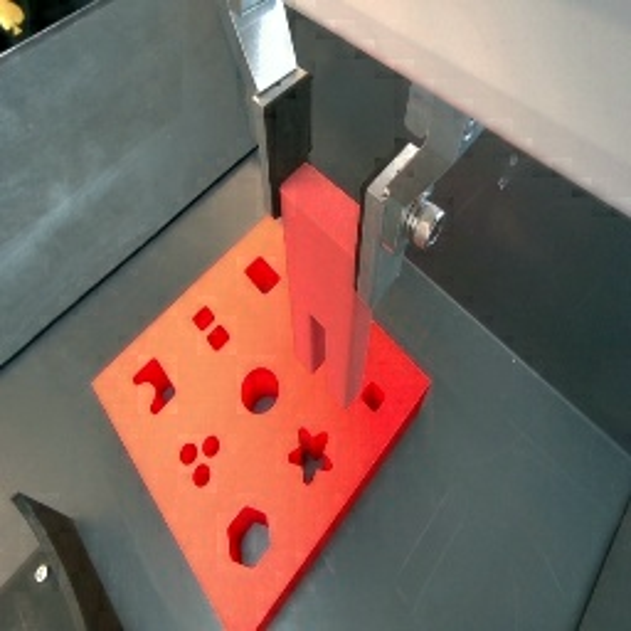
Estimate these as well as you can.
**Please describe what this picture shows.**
A metal gripper holds a red notched piece upright over an orange-red board with variously shaped holes, which rests on a grey surface between grey walls.

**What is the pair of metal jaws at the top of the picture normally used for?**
Gripping and holding objects

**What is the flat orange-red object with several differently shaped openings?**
It is a board with shaped holes, resembling a peg board or shape sorter.

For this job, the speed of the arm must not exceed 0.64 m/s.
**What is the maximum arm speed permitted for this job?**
0.64 m/s

**Could you estimate how much farther the spot at pixel column 50, row 582 is from the camera than the spot at pixel column 267, row 48? Round it.**
About 22 centimetres.

**Quick one: depth of the peg near column 329, row 297? Round it.**
About 16 centimetres.

**Farther one, the spot at pixel column 523, row 595 or the grip near column 338, row 210?**
The spot at pixel column 523, row 595.

